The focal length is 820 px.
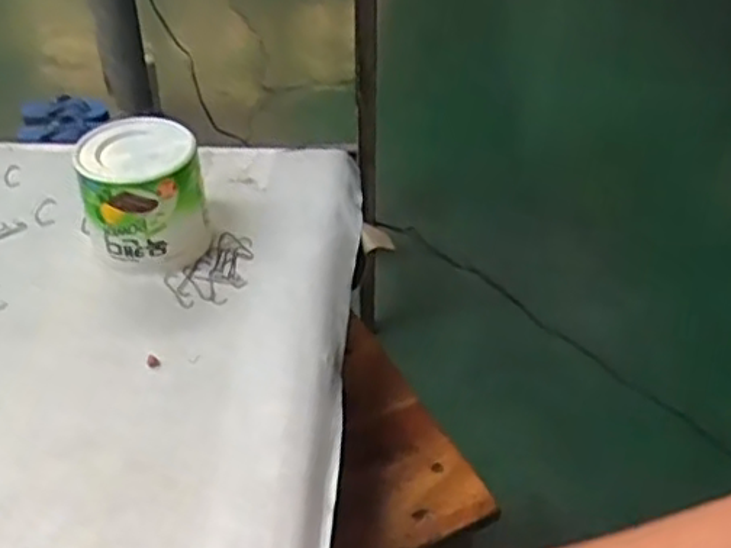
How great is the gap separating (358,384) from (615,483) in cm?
103.2

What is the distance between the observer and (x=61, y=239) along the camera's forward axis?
70.3 centimetres

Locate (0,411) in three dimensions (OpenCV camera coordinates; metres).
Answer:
(-0.247, 0.093, 0.558)

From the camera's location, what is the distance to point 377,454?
2.382 feet

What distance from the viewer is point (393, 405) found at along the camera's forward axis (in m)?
0.77

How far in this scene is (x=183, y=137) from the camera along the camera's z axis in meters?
0.66

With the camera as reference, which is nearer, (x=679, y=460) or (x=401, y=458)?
(x=401, y=458)

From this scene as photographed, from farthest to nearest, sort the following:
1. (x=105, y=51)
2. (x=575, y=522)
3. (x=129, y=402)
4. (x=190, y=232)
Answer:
(x=105, y=51) → (x=575, y=522) → (x=190, y=232) → (x=129, y=402)

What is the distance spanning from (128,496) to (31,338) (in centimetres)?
17.1

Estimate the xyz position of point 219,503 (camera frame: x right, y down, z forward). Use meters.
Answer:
(-0.088, 0.140, 0.499)

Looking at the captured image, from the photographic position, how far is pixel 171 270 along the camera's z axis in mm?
669

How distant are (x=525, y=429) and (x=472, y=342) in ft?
0.77

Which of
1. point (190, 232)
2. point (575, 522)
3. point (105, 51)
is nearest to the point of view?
point (190, 232)

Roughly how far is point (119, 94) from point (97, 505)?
2.00m

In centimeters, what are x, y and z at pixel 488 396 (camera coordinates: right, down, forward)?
(25.1, 25.1, 168.3)

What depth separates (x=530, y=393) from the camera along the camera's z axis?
1702 millimetres

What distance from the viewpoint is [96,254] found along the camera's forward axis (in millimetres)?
686

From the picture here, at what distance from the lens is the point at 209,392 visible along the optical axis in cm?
56.9

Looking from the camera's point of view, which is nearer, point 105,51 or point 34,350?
point 34,350

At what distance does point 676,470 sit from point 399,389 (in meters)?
1.05

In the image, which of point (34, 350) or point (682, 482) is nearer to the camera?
point (34, 350)

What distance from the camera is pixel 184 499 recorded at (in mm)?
502

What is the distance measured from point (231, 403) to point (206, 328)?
8.2 cm
